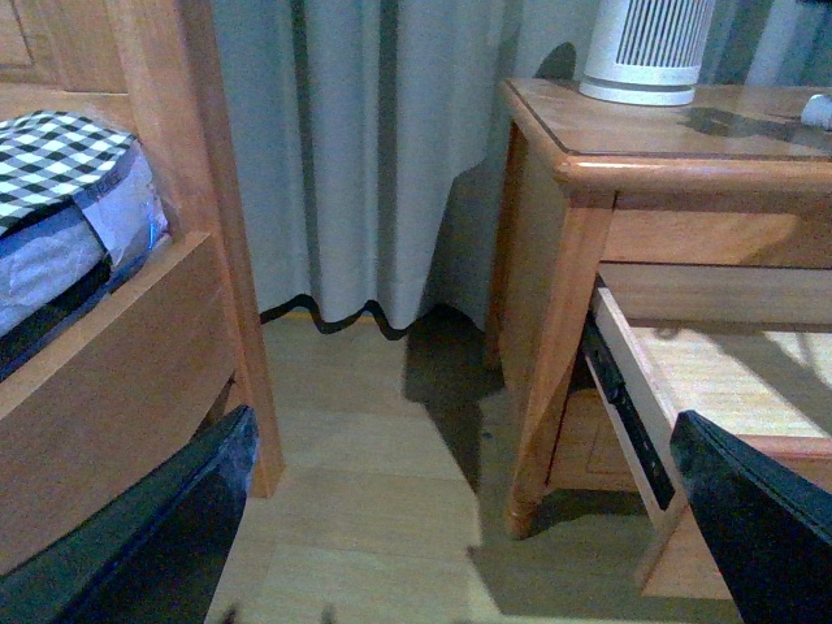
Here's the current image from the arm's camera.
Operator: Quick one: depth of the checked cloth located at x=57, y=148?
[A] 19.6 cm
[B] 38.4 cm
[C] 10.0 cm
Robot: B
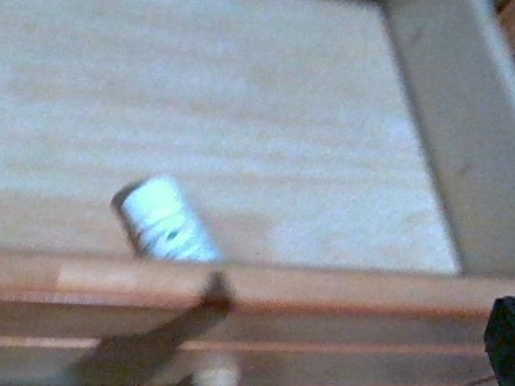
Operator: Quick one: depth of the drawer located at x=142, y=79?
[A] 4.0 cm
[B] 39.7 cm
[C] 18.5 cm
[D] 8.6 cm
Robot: B
